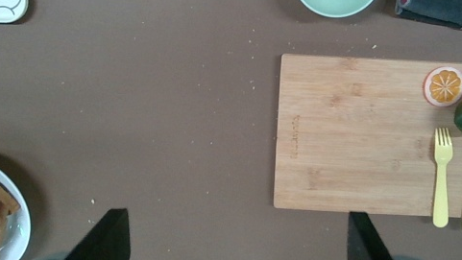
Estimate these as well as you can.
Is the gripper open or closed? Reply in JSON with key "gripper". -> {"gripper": "open"}
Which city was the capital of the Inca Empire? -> Cusco was the capital of the Inca Empire.
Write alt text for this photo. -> A yellow fork and an orange citrus slice lie on a wooden board on a brownish-grey surface, with the dark tips of a gripper below.
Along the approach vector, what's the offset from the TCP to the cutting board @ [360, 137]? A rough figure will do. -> 374mm.
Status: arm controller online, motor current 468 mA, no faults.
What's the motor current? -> The motor current is 468 mA.
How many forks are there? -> Just one fork
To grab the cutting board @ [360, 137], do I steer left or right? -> Right.
